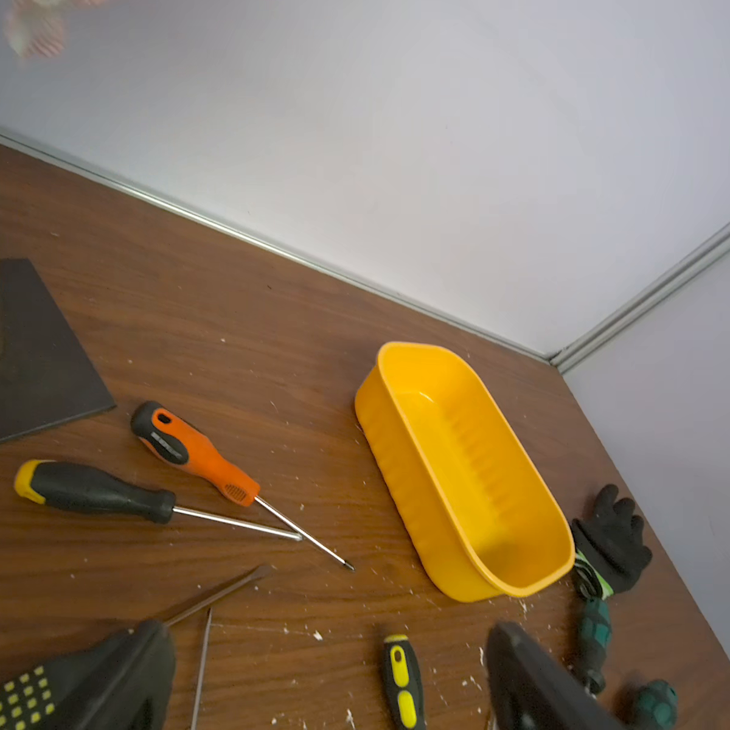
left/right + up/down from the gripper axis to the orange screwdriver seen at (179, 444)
left: 10.1 cm, down: 7.0 cm

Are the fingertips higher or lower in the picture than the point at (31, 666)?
higher

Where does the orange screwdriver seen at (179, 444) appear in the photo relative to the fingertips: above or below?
above

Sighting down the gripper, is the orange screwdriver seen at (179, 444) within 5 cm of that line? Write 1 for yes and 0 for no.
0

